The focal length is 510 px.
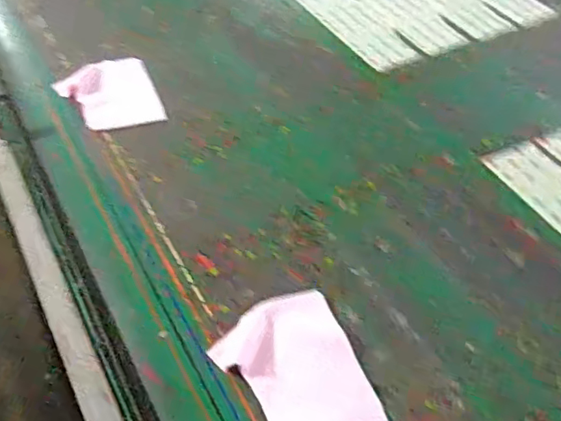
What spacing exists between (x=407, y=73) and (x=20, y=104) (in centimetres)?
70.7

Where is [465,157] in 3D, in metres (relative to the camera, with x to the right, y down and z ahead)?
(0.284, -0.088, 0.925)

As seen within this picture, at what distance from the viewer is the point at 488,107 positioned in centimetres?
101.4

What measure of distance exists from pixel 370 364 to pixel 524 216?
365 millimetres

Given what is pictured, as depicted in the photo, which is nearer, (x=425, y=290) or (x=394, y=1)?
(x=425, y=290)

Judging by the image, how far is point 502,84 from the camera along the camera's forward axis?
1.067 m

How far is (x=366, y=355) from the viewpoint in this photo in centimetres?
66.1

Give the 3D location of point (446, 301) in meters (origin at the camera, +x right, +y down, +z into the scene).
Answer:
(0.197, 0.114, 0.718)

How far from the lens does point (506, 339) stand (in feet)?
2.322

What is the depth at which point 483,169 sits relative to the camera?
0.912m

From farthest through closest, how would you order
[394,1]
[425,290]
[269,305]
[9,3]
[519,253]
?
[394,1], [9,3], [519,253], [425,290], [269,305]

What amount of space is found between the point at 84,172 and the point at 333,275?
0.388 meters

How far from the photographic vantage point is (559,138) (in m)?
0.983

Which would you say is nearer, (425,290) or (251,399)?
(251,399)

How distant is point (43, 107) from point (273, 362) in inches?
21.67

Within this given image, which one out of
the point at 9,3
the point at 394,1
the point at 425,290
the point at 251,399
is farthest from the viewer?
the point at 394,1

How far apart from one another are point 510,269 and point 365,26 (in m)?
0.583

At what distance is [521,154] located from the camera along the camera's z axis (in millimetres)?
939

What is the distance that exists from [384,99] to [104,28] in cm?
68.3

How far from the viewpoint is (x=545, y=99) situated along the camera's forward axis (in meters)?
1.049

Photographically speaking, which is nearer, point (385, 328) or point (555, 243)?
point (385, 328)

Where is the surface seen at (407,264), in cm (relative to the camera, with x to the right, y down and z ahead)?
(15.7, 7.1, 74.3)

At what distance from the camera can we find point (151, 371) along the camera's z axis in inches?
23.06
